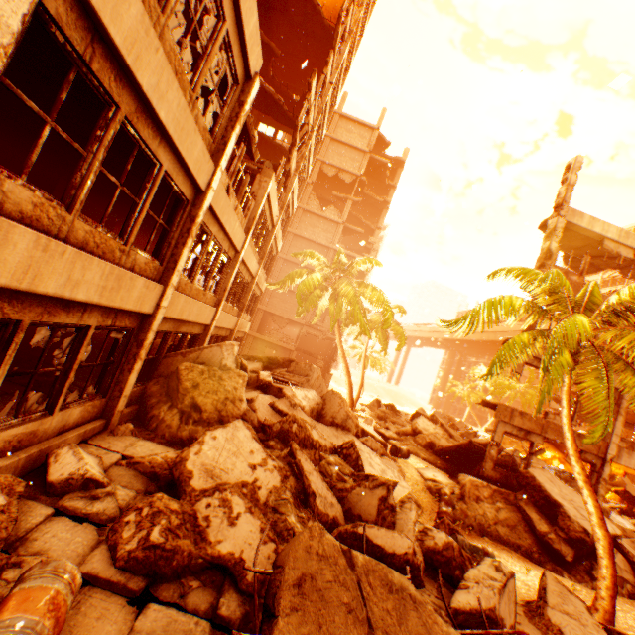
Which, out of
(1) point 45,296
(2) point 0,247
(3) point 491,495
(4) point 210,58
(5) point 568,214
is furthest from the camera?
(5) point 568,214

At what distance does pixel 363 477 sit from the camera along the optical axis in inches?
278

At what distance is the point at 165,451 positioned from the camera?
261 inches

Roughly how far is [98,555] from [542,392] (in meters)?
9.11

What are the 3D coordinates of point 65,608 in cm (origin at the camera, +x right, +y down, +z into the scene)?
(-222, 257, 280)

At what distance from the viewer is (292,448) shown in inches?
258

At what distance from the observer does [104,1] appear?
3.32 meters

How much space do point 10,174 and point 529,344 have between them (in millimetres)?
10920

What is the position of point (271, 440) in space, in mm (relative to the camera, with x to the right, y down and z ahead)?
(-1080, 2869, 7434)

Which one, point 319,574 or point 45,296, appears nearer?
point 319,574

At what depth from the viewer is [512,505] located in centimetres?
1154

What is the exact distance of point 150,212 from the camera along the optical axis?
19.3ft

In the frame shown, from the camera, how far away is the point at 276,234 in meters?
18.9

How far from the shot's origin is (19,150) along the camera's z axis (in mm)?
10422

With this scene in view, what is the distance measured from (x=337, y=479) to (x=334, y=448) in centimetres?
199

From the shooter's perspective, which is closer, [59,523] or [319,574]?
[319,574]

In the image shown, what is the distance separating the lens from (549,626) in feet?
18.4

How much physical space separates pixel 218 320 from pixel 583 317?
11.7 meters

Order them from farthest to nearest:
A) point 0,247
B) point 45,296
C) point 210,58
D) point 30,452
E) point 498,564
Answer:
point 210,58
point 498,564
point 30,452
point 45,296
point 0,247

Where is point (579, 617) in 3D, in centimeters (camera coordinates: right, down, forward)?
(475, 543, 575)

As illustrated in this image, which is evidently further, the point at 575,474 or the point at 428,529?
the point at 575,474

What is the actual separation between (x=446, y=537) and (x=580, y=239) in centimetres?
1588

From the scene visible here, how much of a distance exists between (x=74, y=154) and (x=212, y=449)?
8.94 meters
